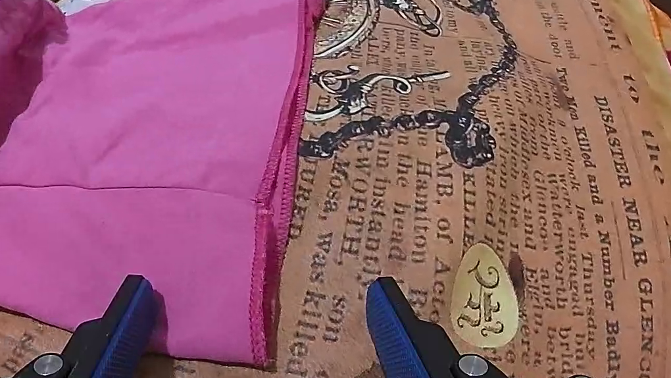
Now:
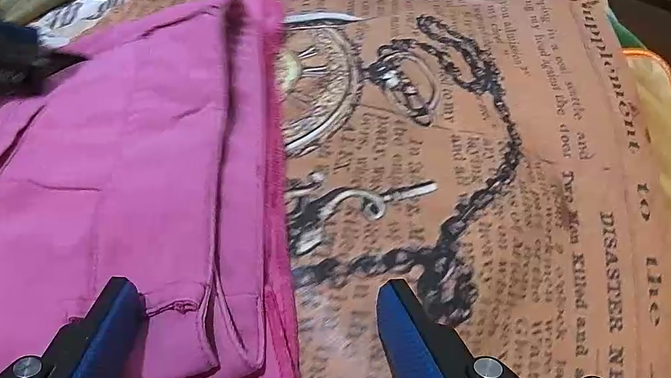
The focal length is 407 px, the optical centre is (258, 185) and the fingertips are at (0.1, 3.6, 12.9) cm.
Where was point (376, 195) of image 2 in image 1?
[403, 78]
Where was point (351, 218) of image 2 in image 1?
[386, 92]
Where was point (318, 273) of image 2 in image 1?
[368, 126]
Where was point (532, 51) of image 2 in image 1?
out of view
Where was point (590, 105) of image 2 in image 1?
[573, 19]
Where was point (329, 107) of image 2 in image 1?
[354, 25]
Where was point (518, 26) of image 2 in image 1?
out of view
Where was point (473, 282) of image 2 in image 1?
[490, 135]
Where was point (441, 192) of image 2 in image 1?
[455, 78]
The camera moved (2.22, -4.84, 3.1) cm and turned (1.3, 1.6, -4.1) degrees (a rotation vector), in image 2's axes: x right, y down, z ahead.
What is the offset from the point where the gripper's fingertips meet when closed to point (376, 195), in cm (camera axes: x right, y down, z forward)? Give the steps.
Match in image 1: (403, 78)
Lens distortion: too large to triangulate
Depth ≈ 16.2 cm
Right of the camera = (x − centre x) × depth ÷ focal length = (376 − 258) × 16.2 ÷ 407 = 4.7 cm
Down from the camera = (y − centre y) × depth ÷ focal length = (195 − 185) × 16.2 ÷ 407 = 0.4 cm
From the fingertips = (right, down, depth) − fingertips = (4.7, 0.4, 16.2) − (0.1, 3.6, 12.9) = (4.6, -3.2, 3.3) cm
Would the fingertips close on that exact spot? no
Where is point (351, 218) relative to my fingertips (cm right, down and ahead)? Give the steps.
Match in image 1: (386, 92)
Lens distortion: small
Corrected for the turn = (386, 92) rotated by (-1.3, -1.6, 4.1) degrees = (379, 111)
Parallax in y = 111 − 218 = -107 px
Pixels from centre = 111 − 185 = -74 px
Depth = (focal length × move down − pixels from centre × move ahead) ÷ parallax = (407 × (-4.84) − (-74) × 3.1) ÷ (-107) = (-1969.88 − (-229.4)) ÷ (-107) = -1740.48 ÷ (-107) = 16.3 cm
Right of the camera = (x − centre x) × depth ÷ focal length = (351 − 258) × 16.3 ÷ 407 = 3.7 cm
Down from the camera = (y − centre y) × depth ÷ focal length = (218 − 185) × 16.3 ÷ 407 = 1.3 cm
From the fingertips = (right, down, depth) − fingertips = (3.7, 1.3, 16.3) − (0.1, 3.6, 12.9) = (3.6, -2.3, 3.4) cm
Would the fingertips close on that exact spot? no
